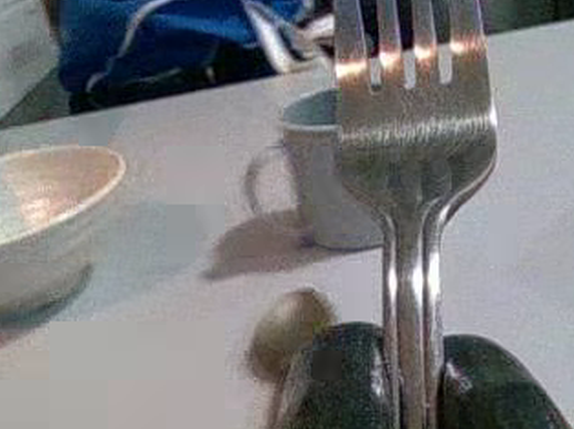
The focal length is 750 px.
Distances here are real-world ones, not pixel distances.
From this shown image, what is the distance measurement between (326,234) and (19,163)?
0.690ft

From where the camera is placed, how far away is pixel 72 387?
0.37 m

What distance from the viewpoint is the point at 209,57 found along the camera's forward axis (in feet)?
2.86

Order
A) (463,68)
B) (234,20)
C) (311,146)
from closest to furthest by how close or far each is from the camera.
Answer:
(463,68)
(311,146)
(234,20)

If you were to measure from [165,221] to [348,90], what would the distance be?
0.40 metres

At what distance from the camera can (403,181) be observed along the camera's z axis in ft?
0.38

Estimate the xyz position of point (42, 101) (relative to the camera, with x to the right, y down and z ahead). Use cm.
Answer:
(-29.0, -13.3, 93.3)

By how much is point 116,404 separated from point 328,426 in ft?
0.97

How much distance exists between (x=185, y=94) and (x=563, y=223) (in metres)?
0.51

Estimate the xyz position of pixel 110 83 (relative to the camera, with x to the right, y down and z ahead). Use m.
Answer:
(-0.201, -0.149, 0.895)

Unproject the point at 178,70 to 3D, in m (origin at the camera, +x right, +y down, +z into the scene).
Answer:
(-0.122, -0.163, 0.884)

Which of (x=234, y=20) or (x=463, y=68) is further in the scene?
(x=234, y=20)

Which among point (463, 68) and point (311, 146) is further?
point (311, 146)

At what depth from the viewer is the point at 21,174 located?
0.49 metres

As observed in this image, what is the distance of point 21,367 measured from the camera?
0.39 m

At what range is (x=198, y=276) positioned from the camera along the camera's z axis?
44.1cm

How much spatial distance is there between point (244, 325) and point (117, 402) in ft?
0.24

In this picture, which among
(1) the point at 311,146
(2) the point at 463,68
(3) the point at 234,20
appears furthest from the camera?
(3) the point at 234,20

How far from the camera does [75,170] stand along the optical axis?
480 mm

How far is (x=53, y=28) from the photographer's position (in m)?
1.08

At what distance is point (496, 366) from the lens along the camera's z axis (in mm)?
80

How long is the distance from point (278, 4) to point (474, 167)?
83.6 centimetres
